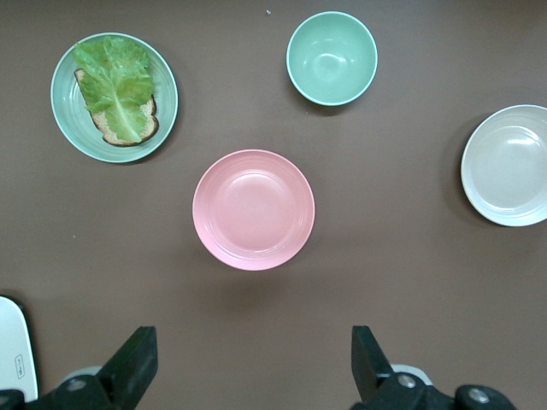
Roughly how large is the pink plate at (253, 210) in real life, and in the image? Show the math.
Physical span ≈ 19.8 cm
Edges: (192, 210), (314, 210)
Span in pixels = 314 - 192 = 122 px
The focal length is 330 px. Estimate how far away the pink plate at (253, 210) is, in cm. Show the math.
Distance = focal length · physical span / span in pixels = 330 · 19.8 / 122 = 53.6 cm
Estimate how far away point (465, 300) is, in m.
0.574
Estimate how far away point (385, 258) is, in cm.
56.7
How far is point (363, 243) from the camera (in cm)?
56.4
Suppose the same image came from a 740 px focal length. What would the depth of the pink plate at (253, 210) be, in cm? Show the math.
Distance = focal length · physical span / span in pixels = 740 · 19.8 / 122 = 120.1 cm
